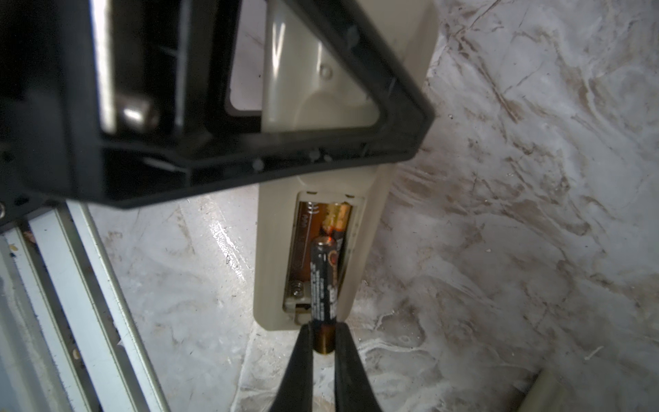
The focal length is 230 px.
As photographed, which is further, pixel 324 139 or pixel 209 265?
pixel 209 265

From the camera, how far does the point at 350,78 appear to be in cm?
6.1

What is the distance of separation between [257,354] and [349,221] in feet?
0.472

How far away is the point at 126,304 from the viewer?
0.172 m

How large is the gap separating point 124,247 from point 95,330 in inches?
2.38

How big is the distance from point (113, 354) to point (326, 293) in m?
0.192

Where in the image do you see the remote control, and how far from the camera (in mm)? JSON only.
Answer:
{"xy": [271, 250], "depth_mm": 87}

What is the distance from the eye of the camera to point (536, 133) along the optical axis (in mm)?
187

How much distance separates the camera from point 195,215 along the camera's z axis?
17.6 centimetres

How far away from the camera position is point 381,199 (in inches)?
3.36

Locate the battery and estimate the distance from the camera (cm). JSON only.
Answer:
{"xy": [323, 282], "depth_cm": 8.8}

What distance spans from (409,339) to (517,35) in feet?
0.805

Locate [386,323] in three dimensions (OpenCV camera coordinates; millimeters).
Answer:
(48, 86, 176)

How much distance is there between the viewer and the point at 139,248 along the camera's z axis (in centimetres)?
17.4

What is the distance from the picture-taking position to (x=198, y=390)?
0.171 m

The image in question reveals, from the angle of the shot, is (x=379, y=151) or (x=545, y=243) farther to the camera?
(x=545, y=243)

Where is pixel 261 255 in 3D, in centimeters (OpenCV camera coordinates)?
(-2.4, 1.9, 9.0)

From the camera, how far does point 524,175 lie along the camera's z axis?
185mm

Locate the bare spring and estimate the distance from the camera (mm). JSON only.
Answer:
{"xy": [312, 208], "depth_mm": 85}

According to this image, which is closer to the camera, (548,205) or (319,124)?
(319,124)
